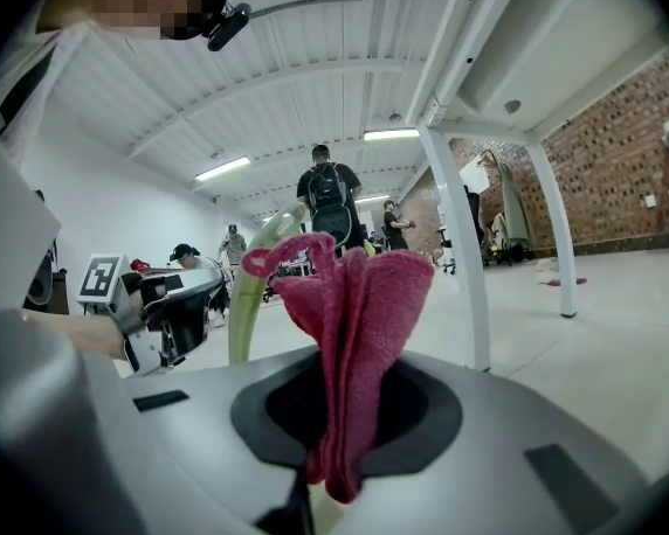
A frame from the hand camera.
distance from camera to the surface at (x=326, y=117)? (Unit: m) 2.47
Which lies at a shorter distance from the camera: the surface at (x=301, y=137) or the surface at (x=219, y=123)? surface at (x=219, y=123)
In terms of distance from the camera, by what margin does the surface at (x=310, y=160) exceed the surface at (x=488, y=215)? (Unit: m) 1.49
I need to know: is the surface at (x=378, y=124) nearer the camera than the surface at (x=494, y=276) is? Nope
